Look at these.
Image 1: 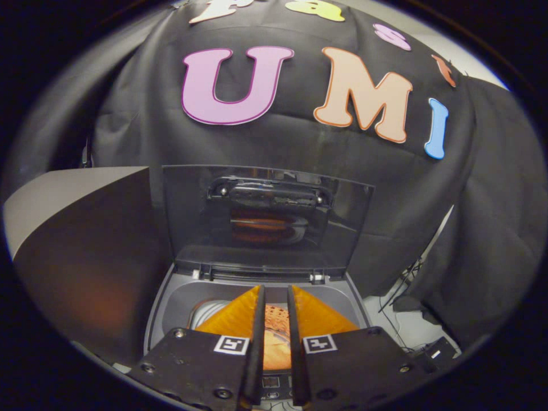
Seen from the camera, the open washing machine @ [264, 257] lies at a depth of 13.3 in.
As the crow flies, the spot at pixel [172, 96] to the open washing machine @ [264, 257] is 22.3 in.
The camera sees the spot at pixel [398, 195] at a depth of 21.8 in.
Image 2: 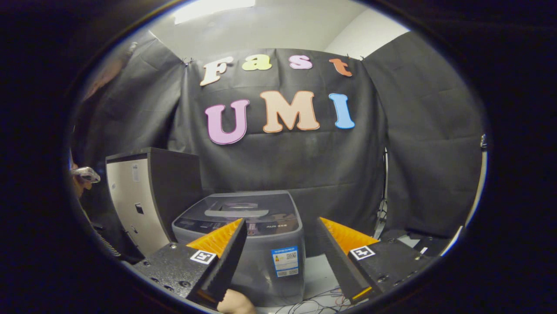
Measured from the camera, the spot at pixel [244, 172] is 27.4 in away.
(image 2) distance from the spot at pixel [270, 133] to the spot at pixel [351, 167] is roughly 18.8 in
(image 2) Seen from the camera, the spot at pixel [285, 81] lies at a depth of 28.2 in.
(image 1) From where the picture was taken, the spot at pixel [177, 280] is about 11.5 in away.
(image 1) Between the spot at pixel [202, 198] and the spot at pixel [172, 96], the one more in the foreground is the spot at pixel [202, 198].
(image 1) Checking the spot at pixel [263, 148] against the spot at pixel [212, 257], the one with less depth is the spot at pixel [212, 257].
